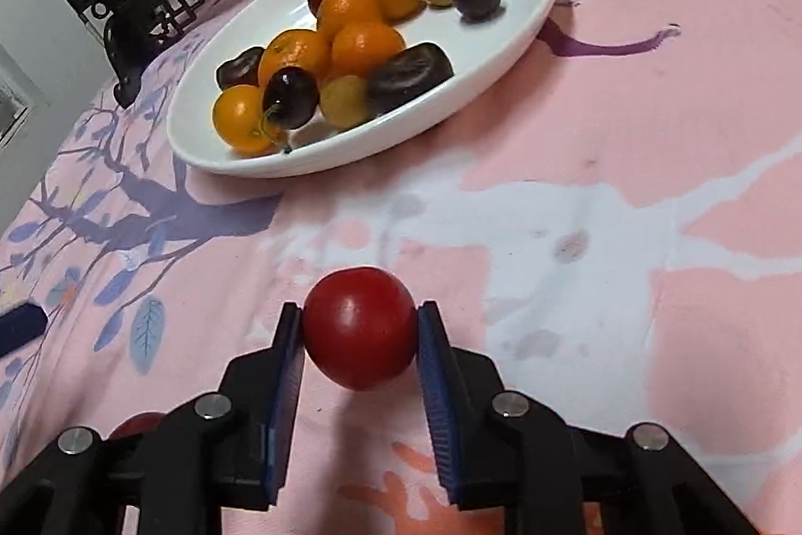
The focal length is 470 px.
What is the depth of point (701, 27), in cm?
17.1
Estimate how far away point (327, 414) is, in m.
0.14
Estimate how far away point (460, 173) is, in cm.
18.8
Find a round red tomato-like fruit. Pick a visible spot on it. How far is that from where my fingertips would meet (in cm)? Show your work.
Where the fingertips would meet: pixel (367, 327), depth ≈ 12.9 cm
Round red tomato-like fruit: pixel (359, 318), depth ≈ 11.0 cm
Forward = object depth - fingertip depth = 11.0 - 12.9 = -1.9 cm
Right of the fingertips ≈ -0.2 cm
Down from the fingertips ≈ -0.8 cm
Distance = √(forward² + right² + down²) = √((-1.9)² + (-0.2)² + (-0.8)²) = 2.1 cm
